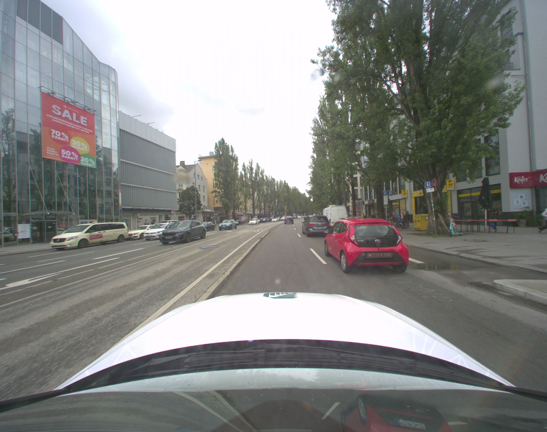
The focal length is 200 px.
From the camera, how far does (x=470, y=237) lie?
11132mm

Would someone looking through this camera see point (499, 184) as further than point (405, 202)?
No

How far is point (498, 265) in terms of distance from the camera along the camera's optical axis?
5.81 meters

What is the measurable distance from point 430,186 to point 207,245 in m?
13.3

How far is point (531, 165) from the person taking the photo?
1625 cm

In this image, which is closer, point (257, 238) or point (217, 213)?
point (257, 238)

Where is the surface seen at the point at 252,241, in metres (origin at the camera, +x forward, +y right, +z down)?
(11.87, -1.47, 1.53)

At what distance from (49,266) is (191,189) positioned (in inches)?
2070

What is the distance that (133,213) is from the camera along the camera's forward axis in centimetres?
3829

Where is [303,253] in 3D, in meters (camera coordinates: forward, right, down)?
(8.36, 1.05, 1.56)

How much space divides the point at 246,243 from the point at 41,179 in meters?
28.9

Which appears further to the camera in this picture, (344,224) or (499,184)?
(499,184)

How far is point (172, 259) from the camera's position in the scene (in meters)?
7.15

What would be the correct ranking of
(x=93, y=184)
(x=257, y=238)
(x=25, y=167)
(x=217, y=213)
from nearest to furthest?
(x=257, y=238) < (x=25, y=167) < (x=93, y=184) < (x=217, y=213)

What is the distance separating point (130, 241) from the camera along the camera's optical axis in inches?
724

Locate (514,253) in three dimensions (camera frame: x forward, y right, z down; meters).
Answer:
(6.83, 7.91, 1.28)

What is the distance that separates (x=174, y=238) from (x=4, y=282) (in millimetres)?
8504

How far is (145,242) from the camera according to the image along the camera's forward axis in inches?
660

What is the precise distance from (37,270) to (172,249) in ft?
14.2

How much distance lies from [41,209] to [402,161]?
3767 centimetres

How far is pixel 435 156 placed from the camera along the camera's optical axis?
12.4 m

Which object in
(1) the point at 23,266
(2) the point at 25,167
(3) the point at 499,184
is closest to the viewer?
(1) the point at 23,266

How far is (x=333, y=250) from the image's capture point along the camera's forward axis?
6601mm
